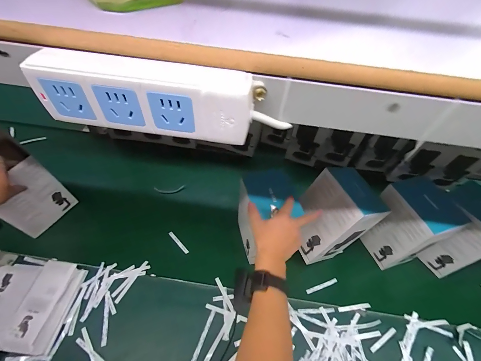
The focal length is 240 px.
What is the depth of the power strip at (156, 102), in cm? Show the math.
Edge pixels: (32, 88), (291, 124)
True size ≈ 20.4 cm
Apparent size = √((291 - 32)² + (124 - 88)²) = 261 px
Depth = focal length × true size / apparent size = 240 × 20.4 / 261 = 18.8 cm
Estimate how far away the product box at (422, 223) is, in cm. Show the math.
Edge pixels: (364, 245), (446, 193)
True size ≈ 26.7 cm
Apparent size = √((446 - 364)² + (245 - 193)²) = 97 px
Depth = focal length × true size / apparent size = 240 × 26.7 / 97 = 66.1 cm
